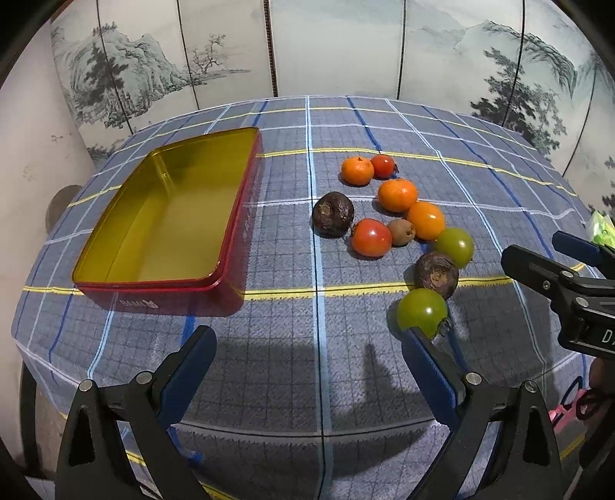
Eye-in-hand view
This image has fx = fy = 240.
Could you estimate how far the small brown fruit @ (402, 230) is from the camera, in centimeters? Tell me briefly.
19.2 centimetres, roughly.
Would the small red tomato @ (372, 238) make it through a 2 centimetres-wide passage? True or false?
False
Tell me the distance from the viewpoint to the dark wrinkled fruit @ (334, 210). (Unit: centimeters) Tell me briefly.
Roughly 20.3 centimetres from the viewpoint.
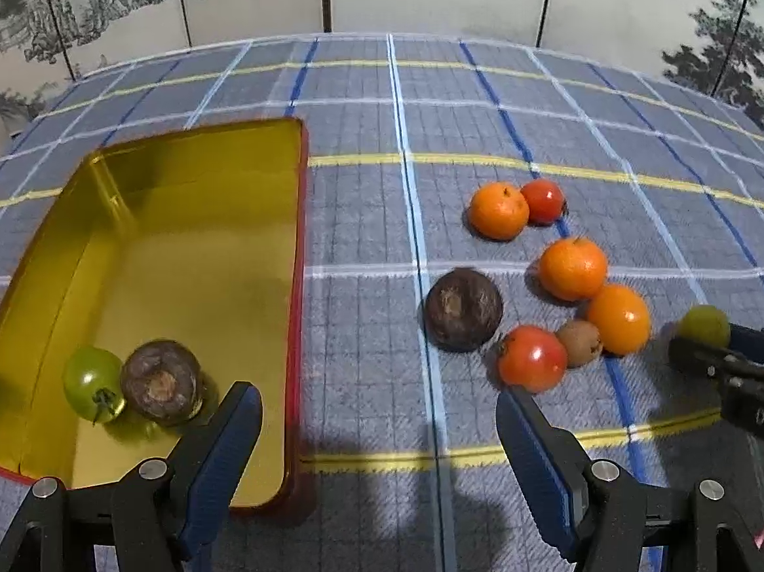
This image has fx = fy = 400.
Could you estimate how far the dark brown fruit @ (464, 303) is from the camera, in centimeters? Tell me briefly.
19.1 centimetres, roughly.
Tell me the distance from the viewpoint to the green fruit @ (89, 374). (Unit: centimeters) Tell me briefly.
Roughly 15.1 centimetres from the viewpoint.
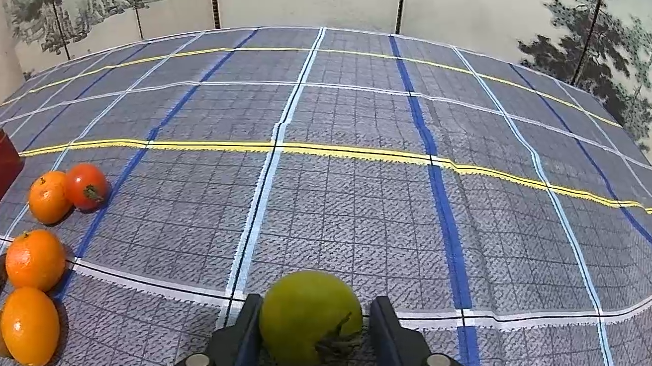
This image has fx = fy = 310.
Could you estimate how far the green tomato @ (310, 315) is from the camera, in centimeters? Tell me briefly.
9.8 centimetres, roughly.
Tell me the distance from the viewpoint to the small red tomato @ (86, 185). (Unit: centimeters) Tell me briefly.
Roughly 14.9 centimetres from the viewpoint.
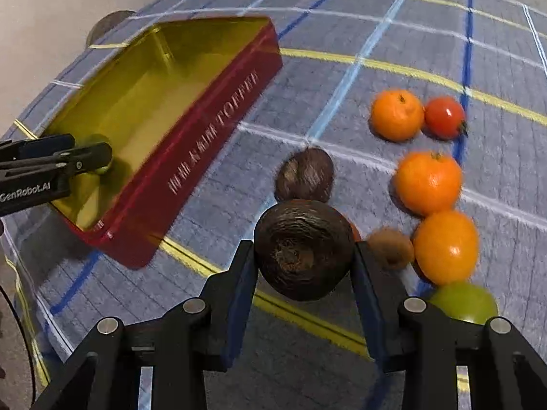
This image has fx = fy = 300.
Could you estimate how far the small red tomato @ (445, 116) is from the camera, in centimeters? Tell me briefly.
18.3 centimetres, roughly.
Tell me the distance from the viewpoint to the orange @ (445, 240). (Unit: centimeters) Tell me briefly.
Roughly 12.8 centimetres from the viewpoint.
